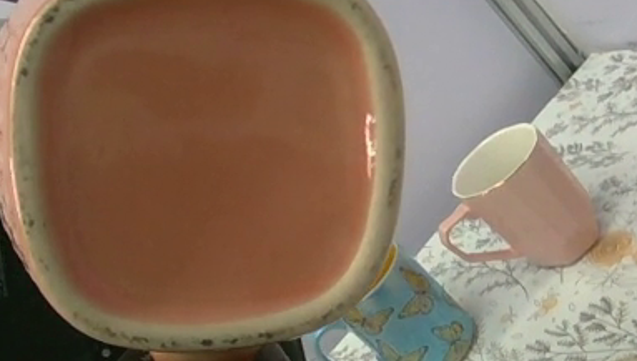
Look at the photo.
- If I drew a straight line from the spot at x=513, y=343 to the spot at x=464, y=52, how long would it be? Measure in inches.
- Looks like 16 inches.
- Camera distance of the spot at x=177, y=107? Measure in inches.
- Its depth is about 4 inches.
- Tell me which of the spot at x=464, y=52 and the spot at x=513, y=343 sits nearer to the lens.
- Going with the spot at x=513, y=343.
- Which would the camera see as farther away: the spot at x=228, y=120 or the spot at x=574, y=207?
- The farther one is the spot at x=574, y=207.
